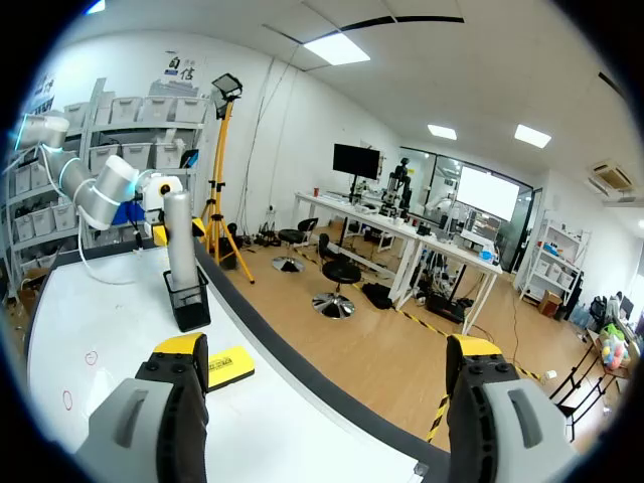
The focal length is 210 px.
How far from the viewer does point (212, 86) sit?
1518 millimetres

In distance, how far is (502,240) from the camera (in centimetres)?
397.9

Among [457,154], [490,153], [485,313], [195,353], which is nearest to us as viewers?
[195,353]

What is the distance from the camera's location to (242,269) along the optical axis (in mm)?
2086

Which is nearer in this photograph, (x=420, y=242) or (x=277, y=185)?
(x=420, y=242)

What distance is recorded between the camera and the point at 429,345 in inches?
57.38

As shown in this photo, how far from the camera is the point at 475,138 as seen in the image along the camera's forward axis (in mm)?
3223

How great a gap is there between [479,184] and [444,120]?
101.10 inches

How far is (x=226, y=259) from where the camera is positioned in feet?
6.774

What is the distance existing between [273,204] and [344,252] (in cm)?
128.6

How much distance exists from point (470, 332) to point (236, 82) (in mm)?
3034

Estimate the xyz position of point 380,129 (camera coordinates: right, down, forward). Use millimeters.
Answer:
(1279, -2791, 4405)

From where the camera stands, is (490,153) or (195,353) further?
(490,153)

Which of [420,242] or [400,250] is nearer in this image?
[420,242]

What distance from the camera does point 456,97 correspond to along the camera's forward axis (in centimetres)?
209.8

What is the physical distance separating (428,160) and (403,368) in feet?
17.800

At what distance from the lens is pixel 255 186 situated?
2690 mm

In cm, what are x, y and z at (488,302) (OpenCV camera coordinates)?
(228.5, 79.5, 229.2)

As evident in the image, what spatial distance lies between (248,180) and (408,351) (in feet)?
8.650

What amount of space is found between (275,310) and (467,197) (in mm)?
1992

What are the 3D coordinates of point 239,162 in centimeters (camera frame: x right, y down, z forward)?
(-111.0, -106.6, 239.1)

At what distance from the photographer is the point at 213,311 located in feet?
1.296

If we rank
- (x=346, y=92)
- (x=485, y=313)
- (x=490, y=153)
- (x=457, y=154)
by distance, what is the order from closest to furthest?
(x=485, y=313) → (x=346, y=92) → (x=490, y=153) → (x=457, y=154)
